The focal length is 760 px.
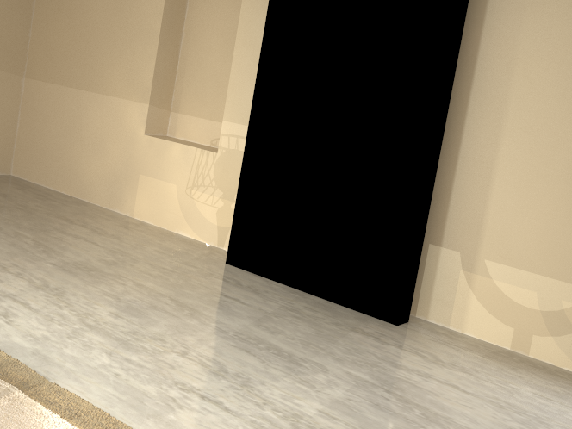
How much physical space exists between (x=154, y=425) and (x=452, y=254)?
7.04ft

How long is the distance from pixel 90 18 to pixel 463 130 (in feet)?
10.3

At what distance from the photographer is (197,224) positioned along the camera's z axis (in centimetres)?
514

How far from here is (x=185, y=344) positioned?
10.6 feet

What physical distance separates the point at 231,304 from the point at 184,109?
2.06 meters

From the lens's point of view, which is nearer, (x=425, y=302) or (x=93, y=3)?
(x=425, y=302)

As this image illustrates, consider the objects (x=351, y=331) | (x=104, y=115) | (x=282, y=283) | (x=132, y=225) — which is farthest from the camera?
(x=104, y=115)

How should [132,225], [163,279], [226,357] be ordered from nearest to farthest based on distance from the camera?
[226,357] → [163,279] → [132,225]

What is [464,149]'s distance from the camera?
4.05 metres

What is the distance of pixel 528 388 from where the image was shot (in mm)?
3457

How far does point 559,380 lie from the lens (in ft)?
12.0

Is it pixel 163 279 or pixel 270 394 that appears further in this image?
pixel 163 279

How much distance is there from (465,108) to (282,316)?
4.74 feet

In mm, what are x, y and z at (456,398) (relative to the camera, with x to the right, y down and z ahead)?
(686, 736, 3189)

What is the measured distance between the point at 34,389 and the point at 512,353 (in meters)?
2.40

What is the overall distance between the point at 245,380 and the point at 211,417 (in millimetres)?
375

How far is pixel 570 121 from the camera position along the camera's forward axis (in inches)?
147

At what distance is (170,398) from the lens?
2.69 meters

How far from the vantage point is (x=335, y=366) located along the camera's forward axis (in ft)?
10.8

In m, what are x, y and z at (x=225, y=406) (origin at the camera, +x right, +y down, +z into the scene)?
(-0.21, 0.66, 2.71)

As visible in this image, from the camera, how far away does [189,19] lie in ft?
17.8

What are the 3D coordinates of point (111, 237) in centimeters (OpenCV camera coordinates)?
(-110, 14, 481)
